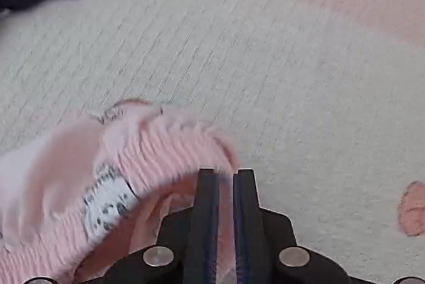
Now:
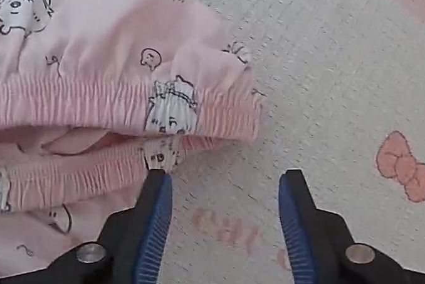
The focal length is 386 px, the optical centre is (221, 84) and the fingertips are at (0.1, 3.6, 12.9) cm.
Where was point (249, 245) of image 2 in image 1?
out of view
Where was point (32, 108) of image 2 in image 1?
out of view
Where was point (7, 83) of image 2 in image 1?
out of view
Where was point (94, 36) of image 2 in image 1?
[23, 199]
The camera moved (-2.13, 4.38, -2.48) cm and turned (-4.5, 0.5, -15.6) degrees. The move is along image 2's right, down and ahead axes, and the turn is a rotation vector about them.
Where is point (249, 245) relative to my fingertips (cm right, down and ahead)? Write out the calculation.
In image 1: out of view, so can't triangulate
Depth ≈ 20.7 cm
Right of the camera ≈ 1.6 cm
Down from the camera ≈ 9.2 cm
Offset = (right, down, depth) − fingertips = (1.6, 9.2, 20.7) − (0.1, 3.6, 12.9) = (1.5, 5.6, 7.8) cm
Would closing now pinch that exact spot? no
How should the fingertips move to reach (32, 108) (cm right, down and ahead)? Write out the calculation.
In image 1: out of view, so can't triangulate
Depth ≈ 14.3 cm
Right of the camera ≈ -7.7 cm
Down from the camera ≈ 0.9 cm
Offset = (right, down, depth) − fingertips = (-7.7, 0.9, 14.3) − (0.1, 3.6, 12.9) = (-7.8, -2.7, 1.4) cm
Would closing now pinch that exact spot? no
